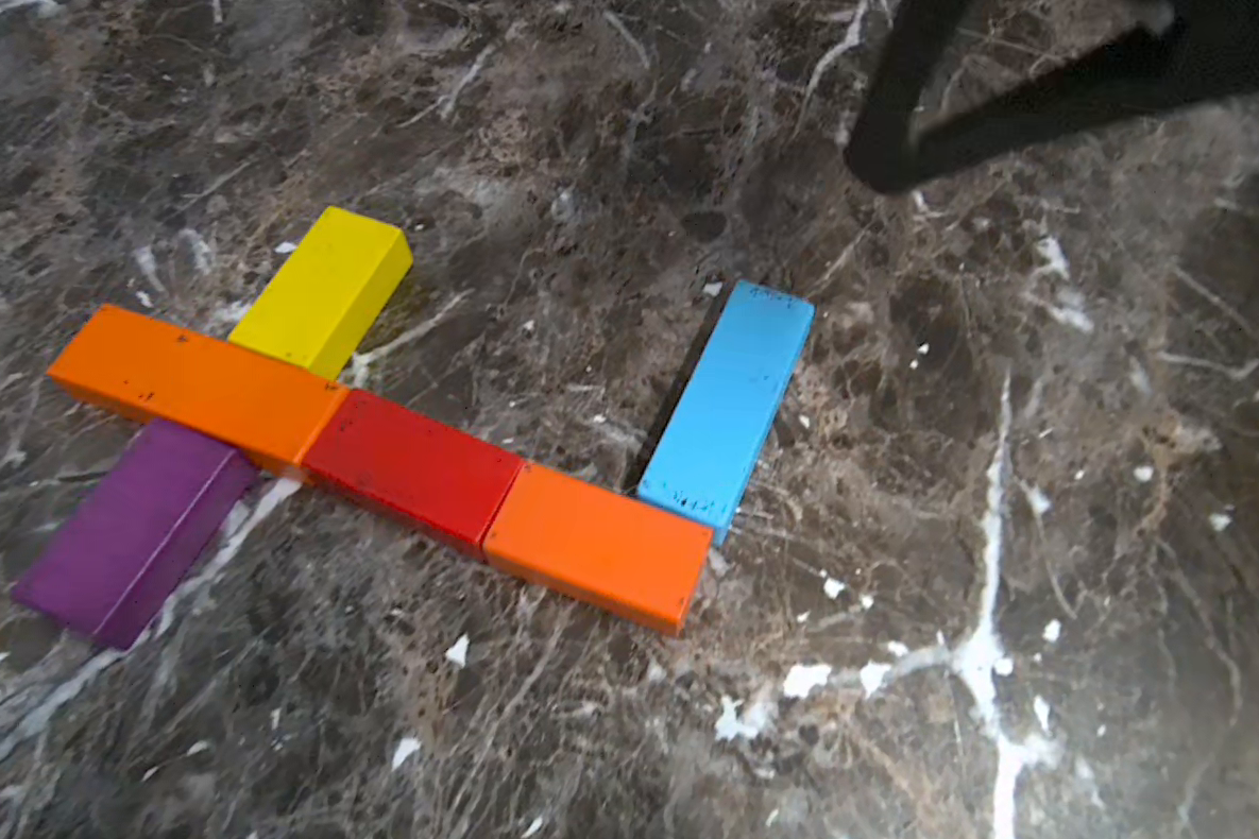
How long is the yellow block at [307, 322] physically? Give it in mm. 58
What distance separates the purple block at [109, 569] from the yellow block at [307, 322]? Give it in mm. 89
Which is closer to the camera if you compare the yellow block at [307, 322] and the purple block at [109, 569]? purple block
